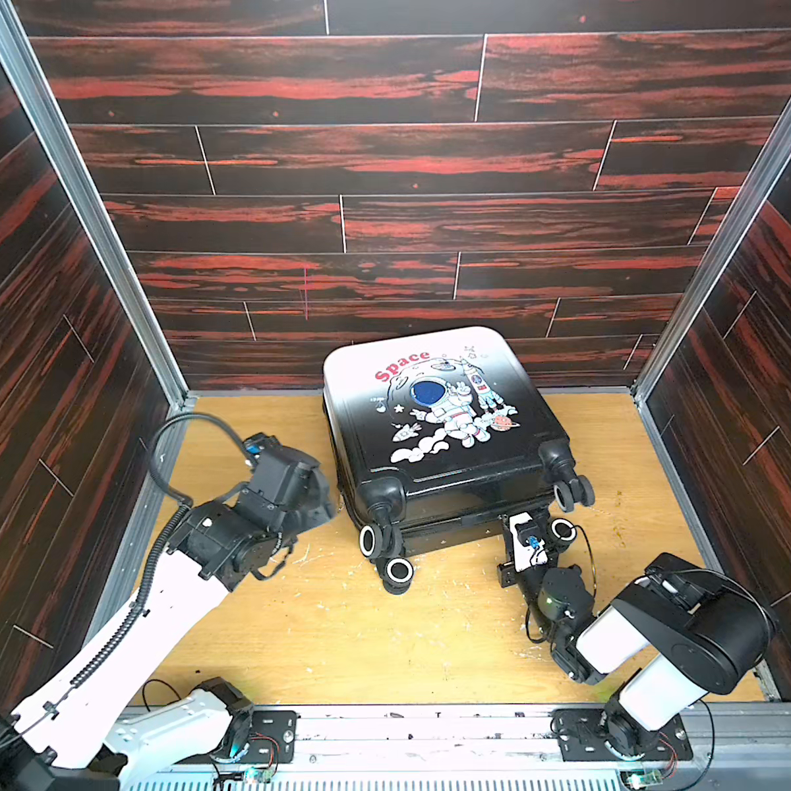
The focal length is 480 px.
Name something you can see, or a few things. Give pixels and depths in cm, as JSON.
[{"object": "front aluminium rail frame", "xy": [338, 749], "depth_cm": 74.7}]
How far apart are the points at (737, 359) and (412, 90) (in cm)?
75.7
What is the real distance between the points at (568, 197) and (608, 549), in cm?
67.2
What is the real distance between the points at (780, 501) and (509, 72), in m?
0.818
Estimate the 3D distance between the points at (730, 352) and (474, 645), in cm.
74.4
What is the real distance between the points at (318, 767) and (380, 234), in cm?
91.1
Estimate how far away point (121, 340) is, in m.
1.018
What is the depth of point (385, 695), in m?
0.800
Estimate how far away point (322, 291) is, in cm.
101.8
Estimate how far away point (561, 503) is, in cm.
82.1
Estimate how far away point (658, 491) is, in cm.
105.0
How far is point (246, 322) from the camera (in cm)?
108.4
